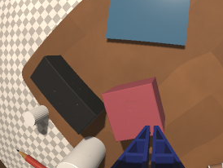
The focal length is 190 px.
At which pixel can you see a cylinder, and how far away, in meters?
(81, 163), 0.179 meters

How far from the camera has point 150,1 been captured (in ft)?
0.60

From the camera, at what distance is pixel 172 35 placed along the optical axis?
181mm

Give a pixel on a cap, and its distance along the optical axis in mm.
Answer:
(36,115), 225 mm

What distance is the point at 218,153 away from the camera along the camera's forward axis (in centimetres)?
19.1

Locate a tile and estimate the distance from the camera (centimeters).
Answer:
(150,4), 18.3 centimeters

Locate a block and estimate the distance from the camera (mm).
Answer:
(134, 108), 163 mm

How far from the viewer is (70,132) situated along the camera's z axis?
0.802 ft

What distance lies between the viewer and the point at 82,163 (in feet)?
0.59

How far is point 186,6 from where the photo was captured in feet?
0.56

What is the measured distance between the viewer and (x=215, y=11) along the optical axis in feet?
0.55
